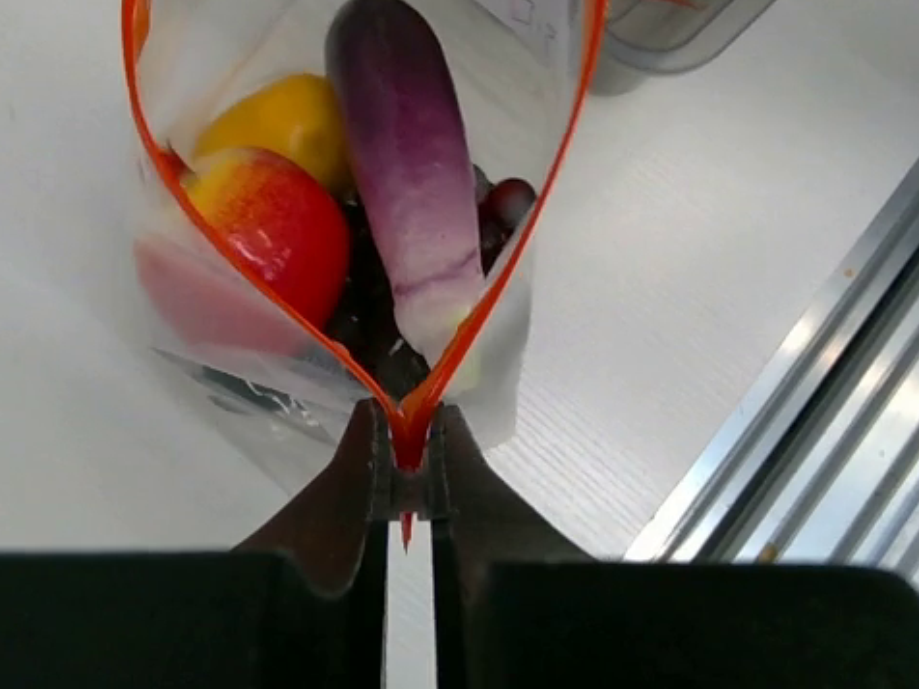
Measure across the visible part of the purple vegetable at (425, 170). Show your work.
Physical size ≈ 3.8 cm
Opposite edges: (357, 189), (469, 159)
Apparent size = √((469 − 357)² + (189 − 159)²) = 116 px
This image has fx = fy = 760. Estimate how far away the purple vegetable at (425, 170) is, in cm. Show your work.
Depth = focal length × physical size / apparent size = 760 × 3.8 / 116 = 24.9 cm
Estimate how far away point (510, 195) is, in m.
0.28
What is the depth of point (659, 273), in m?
0.40
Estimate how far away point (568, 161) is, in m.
0.41
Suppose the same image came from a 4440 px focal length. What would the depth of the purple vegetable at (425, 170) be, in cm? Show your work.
Depth = focal length × physical size / apparent size = 4440 × 3.8 / 116 = 145.4 cm
